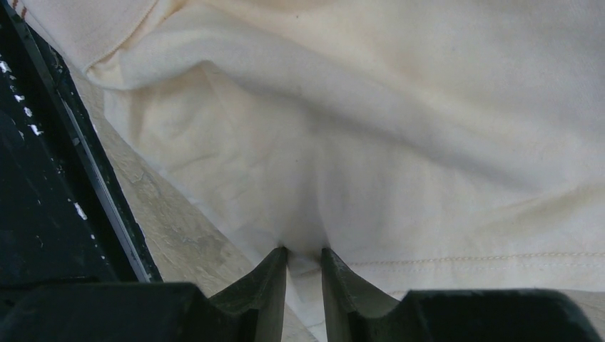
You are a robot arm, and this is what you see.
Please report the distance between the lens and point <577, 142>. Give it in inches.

4.4 in

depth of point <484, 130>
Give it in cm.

11.3 cm

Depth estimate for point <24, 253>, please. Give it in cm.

16.8 cm

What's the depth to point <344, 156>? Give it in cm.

12.6 cm

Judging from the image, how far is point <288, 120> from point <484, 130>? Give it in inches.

2.9 in

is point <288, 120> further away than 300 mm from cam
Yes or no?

no

